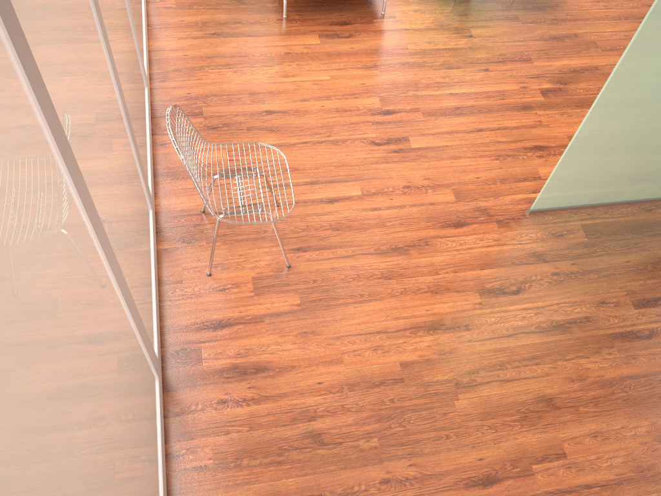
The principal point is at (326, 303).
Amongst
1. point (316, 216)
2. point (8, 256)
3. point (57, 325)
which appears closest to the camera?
point (8, 256)

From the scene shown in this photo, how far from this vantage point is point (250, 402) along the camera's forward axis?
2.79 metres

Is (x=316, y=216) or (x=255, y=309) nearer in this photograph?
(x=255, y=309)

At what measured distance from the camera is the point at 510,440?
2800mm

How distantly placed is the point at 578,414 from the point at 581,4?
372 cm

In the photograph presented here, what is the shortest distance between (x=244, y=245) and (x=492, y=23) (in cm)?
291

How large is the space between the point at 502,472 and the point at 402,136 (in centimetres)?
224

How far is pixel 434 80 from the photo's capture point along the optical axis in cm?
413

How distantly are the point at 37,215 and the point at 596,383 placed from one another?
2772 mm

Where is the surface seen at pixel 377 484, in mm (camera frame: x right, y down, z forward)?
(239, 837, 2641)

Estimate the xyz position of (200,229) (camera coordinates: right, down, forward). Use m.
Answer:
(-0.73, -0.43, 3.29)

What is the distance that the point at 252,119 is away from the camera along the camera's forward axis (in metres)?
3.78

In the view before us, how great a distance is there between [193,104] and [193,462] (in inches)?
94.2

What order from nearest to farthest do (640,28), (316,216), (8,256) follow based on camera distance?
(8,256)
(640,28)
(316,216)

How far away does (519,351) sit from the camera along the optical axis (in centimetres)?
306

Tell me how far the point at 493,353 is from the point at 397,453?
0.78m

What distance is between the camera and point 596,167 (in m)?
3.29

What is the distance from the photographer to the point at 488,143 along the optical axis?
152 inches

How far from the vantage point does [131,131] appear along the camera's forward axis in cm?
273

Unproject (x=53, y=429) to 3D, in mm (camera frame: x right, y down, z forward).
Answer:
(-563, 261, 1177)

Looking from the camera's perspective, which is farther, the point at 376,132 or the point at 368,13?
the point at 368,13

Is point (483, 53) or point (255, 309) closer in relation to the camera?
point (255, 309)

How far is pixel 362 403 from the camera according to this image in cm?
283
